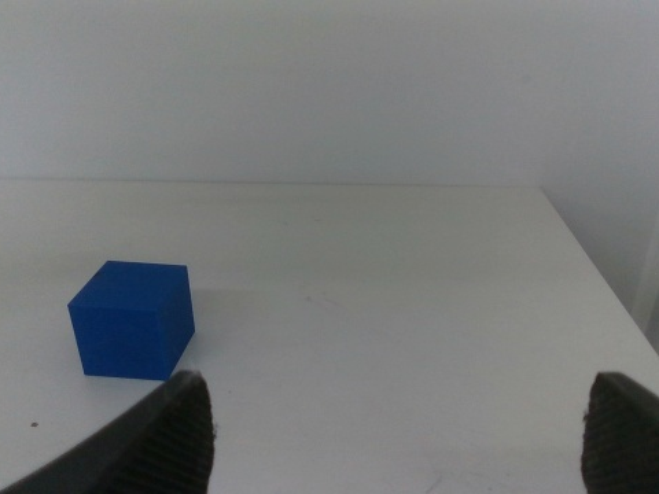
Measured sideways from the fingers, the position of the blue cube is 140 mm left.
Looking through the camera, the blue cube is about 349 mm away.
